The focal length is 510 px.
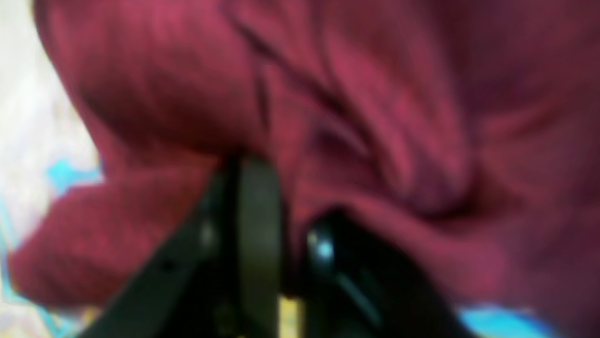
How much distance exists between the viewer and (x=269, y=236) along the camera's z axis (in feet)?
0.306

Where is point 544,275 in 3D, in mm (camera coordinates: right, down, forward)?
(50, 22, 104)

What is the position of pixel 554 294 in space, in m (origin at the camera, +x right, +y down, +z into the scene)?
(0.052, 0.026, 0.104)

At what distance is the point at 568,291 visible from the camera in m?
0.104

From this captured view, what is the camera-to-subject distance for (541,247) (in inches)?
4.08

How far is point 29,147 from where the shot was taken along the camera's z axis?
178mm

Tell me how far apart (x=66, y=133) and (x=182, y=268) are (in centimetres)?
11.4

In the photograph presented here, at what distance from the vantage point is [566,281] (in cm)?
10.4

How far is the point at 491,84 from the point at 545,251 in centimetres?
3.6

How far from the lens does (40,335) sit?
166 mm

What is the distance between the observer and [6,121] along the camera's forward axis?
0.183 meters

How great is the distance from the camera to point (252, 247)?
9.2 centimetres

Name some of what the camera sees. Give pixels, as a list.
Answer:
- t-shirt (425, 71)
